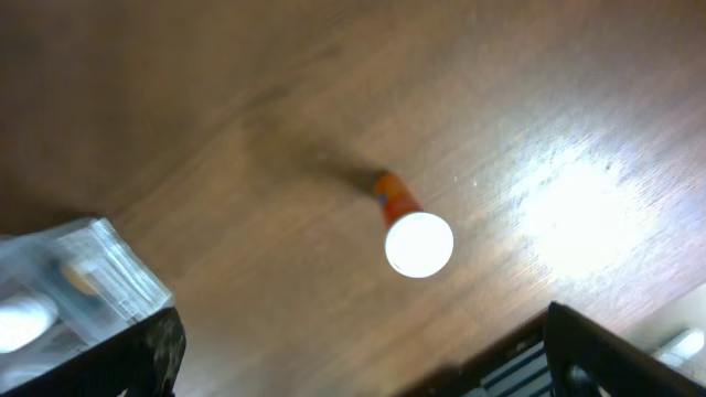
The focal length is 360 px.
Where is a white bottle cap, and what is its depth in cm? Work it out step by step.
Position in the image: (420, 235)
Edges: (385, 244), (452, 244)
Size in the image = 452 - 385 = 67 px
Real size: about 3.4 cm
Depth = focal length * real size / size in the image = 360 * 3.4 / 67 = 18.3 cm
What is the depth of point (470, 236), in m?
0.33
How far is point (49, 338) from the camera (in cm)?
25.2
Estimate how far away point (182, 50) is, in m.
0.29
